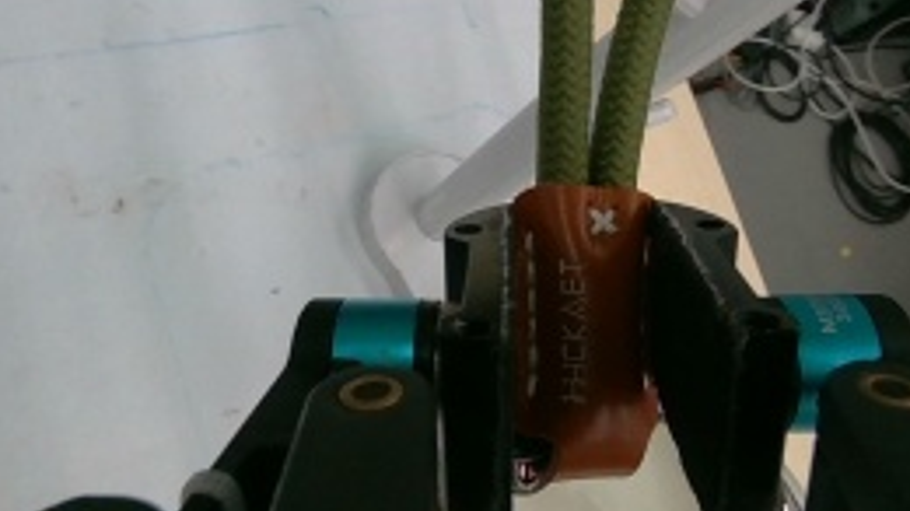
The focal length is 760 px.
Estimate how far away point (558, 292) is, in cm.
8.7
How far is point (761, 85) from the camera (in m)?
1.311
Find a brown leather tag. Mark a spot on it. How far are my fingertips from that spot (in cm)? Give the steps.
Where the fingertips would meet: at (564, 284), depth ≈ 11.2 cm
Brown leather tag: at (579, 225), depth ≈ 8.7 cm
Ahead = object depth - fingertip depth = 8.7 - 11.2 = -2.5 cm
Right of the fingertips ≈ 0.0 cm
Down from the fingertips ≈ -0.8 cm
Straight-line distance = √(ahead² + right² + down²) = √((-2.5)² + 0.0² + (-0.8)²) = 2.6 cm
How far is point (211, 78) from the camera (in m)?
0.297
